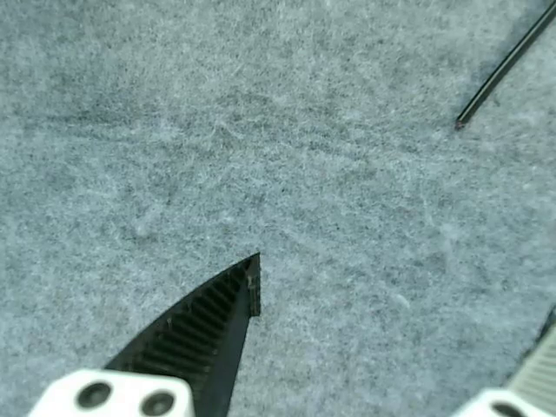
Estimate the true distance between pixel [382, 40] and pixel [424, 277]. (Unit: centimetres) Return JSON.

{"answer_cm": 8.8}

From the viewpoint of this shot, is pixel [387, 201] under 8 cm away? Return JSON.

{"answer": false}

How much distance lies between pixel [387, 201] and pixel [377, 400], point to point? (Unit: centimetres) Return JSON.

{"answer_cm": 7.5}

camera to pixel [477, 253] distance pls
(Unit: centimetres) Return JSON.

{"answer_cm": 14.2}

